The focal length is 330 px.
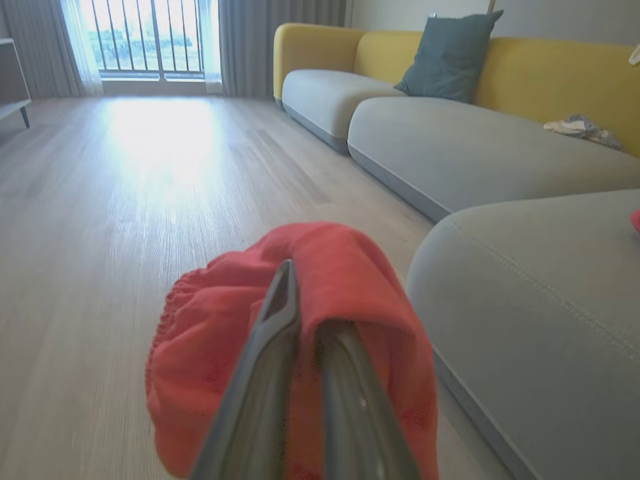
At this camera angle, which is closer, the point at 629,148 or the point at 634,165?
the point at 634,165

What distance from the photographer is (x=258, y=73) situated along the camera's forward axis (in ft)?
10.856

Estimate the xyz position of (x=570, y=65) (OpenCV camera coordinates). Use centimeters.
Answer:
(96.4, -67.3, 123.7)

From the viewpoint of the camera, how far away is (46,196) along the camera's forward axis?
1.238 m

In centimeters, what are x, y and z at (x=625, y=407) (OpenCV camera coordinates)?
(31.9, 17.5, 33.9)

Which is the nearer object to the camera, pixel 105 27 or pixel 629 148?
pixel 629 148

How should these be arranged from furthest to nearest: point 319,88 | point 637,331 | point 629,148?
point 319,88 → point 629,148 → point 637,331

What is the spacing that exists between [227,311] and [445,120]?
126.7 cm

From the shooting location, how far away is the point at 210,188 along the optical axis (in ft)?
4.635

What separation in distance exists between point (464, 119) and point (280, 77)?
194.1 cm

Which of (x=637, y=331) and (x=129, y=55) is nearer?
(x=637, y=331)

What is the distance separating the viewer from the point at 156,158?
1664mm

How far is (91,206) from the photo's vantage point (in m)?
1.203

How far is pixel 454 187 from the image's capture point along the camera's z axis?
108.7 centimetres

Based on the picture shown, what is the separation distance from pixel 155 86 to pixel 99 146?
167.3 cm

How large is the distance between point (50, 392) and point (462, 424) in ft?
2.539

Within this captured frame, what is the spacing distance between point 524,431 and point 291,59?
9.152ft

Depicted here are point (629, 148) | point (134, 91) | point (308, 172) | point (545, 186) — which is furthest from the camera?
point (134, 91)

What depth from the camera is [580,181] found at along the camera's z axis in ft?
2.760

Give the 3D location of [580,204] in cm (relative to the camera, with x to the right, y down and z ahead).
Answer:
(47.2, -6.5, 59.7)

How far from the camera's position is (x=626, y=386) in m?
0.340

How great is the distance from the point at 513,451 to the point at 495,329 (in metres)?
0.175

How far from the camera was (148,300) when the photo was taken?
0.825 meters
